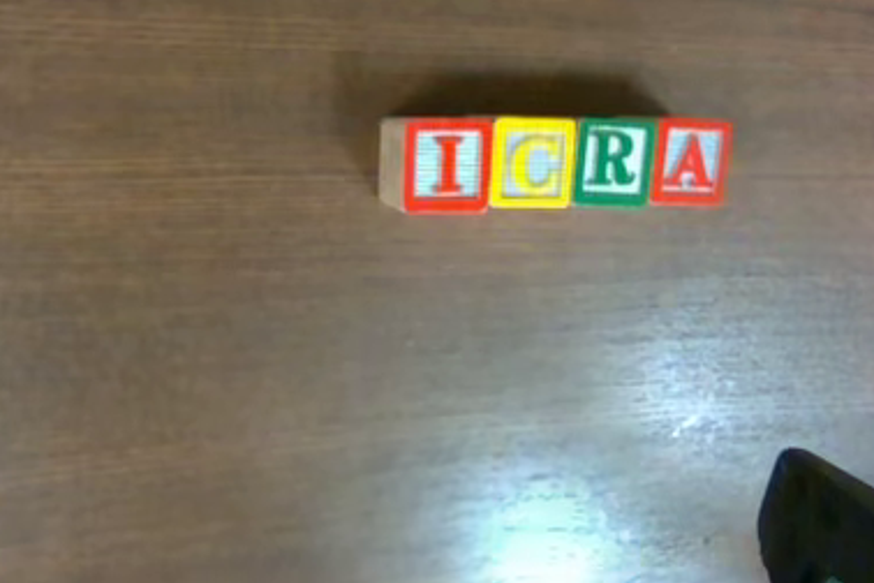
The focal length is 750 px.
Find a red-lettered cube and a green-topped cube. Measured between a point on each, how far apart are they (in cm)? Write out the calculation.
Red-lettered cube: pixel (692, 160), depth ≈ 26.6 cm
Green-topped cube: pixel (613, 176), depth ≈ 26.0 cm
Offset in the image plane ≈ 3.1 cm
Depth offset = 26.6 − 26.0 = 0.6 cm
Total distance = √(offset in the image plane² + depth offset²) = √(3.1² + 0.6²) = 3.2 cm
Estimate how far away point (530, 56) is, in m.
0.277
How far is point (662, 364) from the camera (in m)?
0.315
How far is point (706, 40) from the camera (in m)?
0.292
